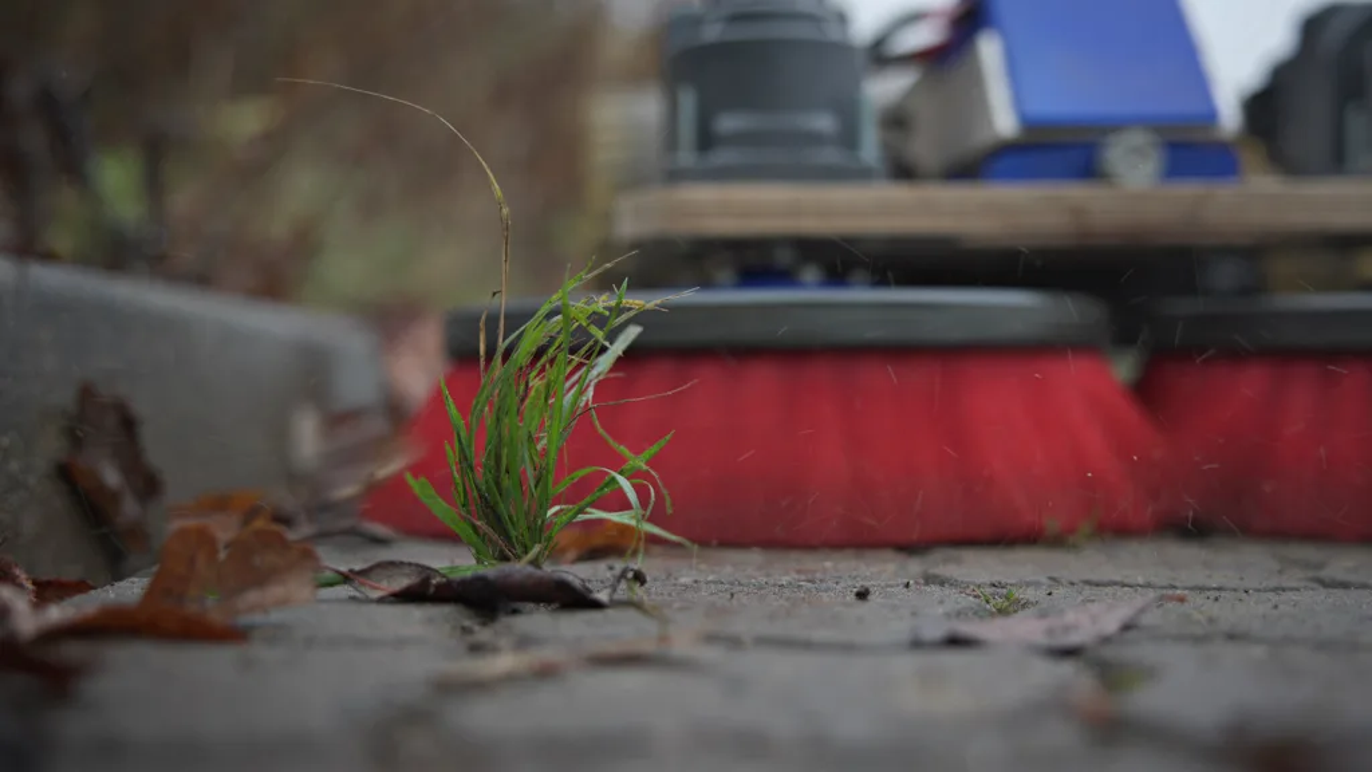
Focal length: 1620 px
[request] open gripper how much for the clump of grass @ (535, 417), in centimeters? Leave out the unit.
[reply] 10
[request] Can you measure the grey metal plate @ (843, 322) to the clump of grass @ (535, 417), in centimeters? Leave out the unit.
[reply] 18
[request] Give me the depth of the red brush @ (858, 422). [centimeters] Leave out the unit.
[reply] 72
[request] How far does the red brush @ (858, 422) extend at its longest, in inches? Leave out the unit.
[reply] 13
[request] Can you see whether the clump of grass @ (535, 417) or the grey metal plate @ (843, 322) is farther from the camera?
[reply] grey metal plate
